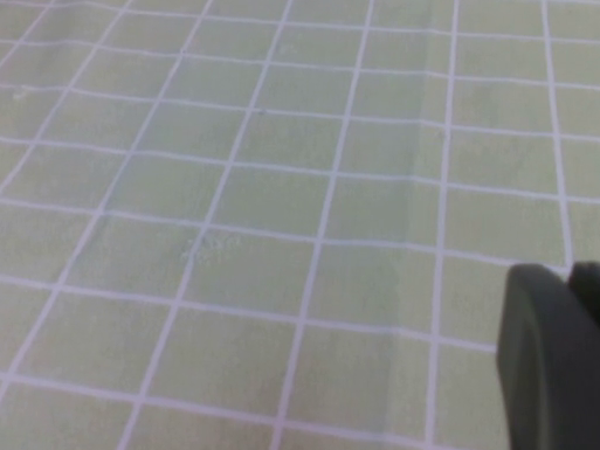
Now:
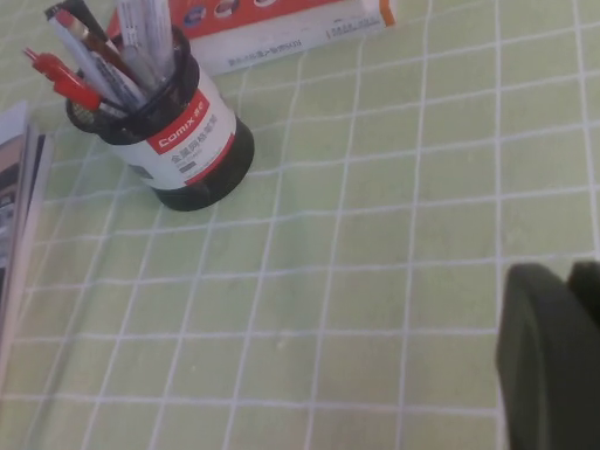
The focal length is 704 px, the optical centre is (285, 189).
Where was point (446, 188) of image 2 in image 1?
[236, 10]
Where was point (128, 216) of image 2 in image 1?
out of view
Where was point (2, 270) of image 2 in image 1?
out of view
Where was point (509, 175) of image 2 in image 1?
[298, 11]
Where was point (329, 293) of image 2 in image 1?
[87, 66]
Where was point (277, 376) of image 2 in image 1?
[2, 121]
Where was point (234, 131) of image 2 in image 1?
out of view
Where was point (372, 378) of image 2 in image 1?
[108, 132]
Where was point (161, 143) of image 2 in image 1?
out of view
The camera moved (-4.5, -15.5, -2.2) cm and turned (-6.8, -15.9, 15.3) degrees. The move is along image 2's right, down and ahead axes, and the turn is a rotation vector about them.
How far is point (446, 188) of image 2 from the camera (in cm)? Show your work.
Match in image 1: (236, 10)
Lens distortion: small
With the camera's turn undone = (236, 10) rotated by (6.8, 15.9, -15.3) degrees = (373, -90)
Disparity in y = -90 - 188 = -278 px
Pixels from centre = -90 - 189 = -279 px
Depth = (focal length * move down - pixels from centre * move ahead) / disparity = (704 * (-15.5) - (-279) * (-2.2)) / (-278) = (-10912 - 613.8) / (-278) = -11525.8 / (-278) = 41.5 cm
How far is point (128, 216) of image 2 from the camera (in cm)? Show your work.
Match in image 1: out of view, so can't triangulate
Estimated depth: about 51.9 cm
